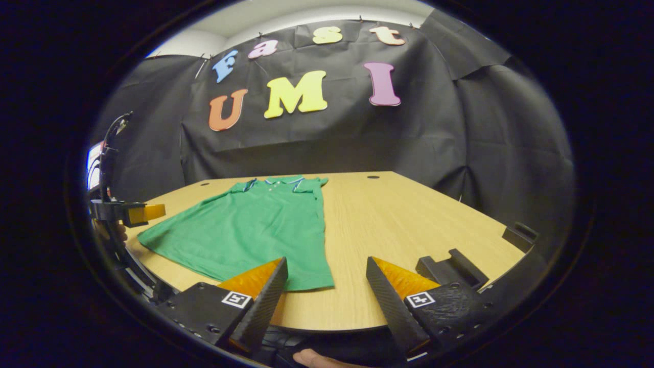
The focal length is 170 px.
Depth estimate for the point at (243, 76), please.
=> about 73.0 centimetres
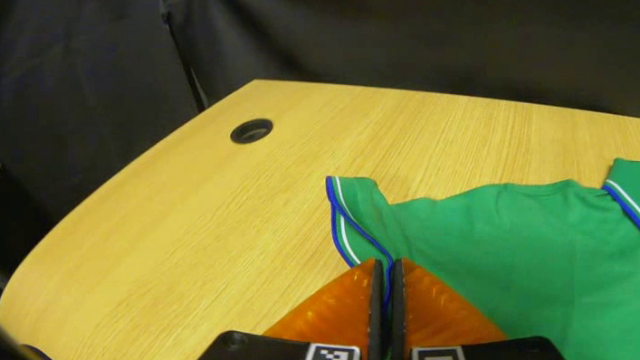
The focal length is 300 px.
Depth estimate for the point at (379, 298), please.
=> about 10.7 centimetres
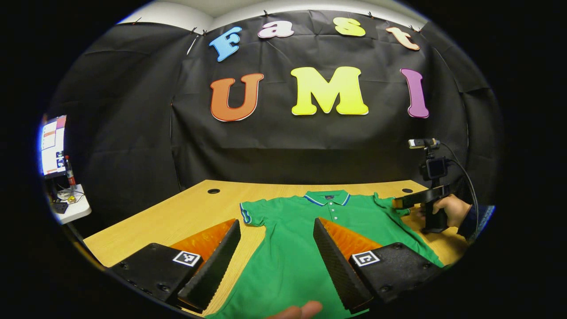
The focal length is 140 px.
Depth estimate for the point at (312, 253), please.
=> about 22.8 centimetres
